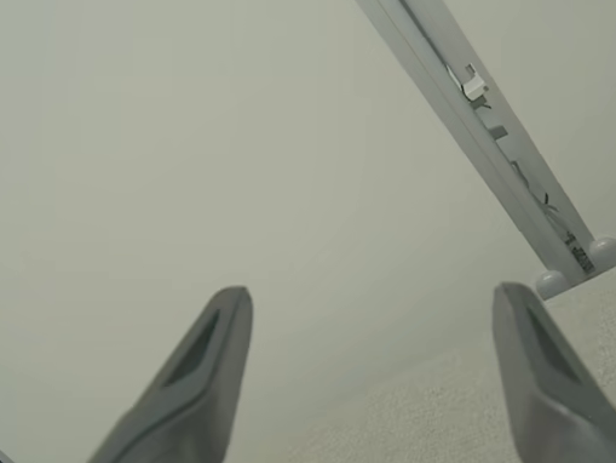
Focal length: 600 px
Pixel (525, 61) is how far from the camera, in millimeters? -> 614
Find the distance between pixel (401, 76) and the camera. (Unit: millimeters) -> 647
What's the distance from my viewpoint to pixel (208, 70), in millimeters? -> 700
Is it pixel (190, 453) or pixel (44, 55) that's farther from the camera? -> pixel (44, 55)
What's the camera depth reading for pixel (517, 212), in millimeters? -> 684
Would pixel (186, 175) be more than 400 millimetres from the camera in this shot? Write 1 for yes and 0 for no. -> 1
